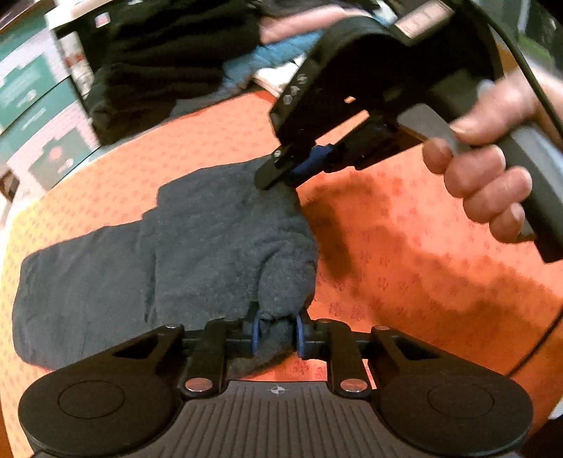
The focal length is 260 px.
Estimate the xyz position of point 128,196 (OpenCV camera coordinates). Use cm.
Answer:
(-20.4, -6.1, 30.8)

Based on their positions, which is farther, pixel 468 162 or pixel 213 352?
pixel 468 162

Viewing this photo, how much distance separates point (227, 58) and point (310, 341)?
1.250ft

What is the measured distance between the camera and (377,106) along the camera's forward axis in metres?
0.129

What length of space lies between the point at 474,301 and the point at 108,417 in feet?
0.952

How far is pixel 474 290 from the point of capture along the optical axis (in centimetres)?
21.5

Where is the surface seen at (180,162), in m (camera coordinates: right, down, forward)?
(-0.136, -0.107, 0.330)

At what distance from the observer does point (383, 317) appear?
211mm

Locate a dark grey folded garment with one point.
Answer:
[197,239]

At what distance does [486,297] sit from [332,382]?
0.250 meters

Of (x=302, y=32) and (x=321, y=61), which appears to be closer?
(x=321, y=61)

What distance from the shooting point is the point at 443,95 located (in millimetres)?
104

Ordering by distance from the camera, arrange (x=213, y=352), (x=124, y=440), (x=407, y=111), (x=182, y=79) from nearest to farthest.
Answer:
(x=124, y=440)
(x=213, y=352)
(x=407, y=111)
(x=182, y=79)

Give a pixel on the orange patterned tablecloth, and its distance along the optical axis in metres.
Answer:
(404, 267), 0.234 metres

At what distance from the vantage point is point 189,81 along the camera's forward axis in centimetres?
31.7

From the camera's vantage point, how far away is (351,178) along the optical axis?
0.291 m

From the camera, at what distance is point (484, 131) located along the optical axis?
0.087 metres

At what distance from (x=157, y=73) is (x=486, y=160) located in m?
0.379

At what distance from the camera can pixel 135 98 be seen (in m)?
0.302
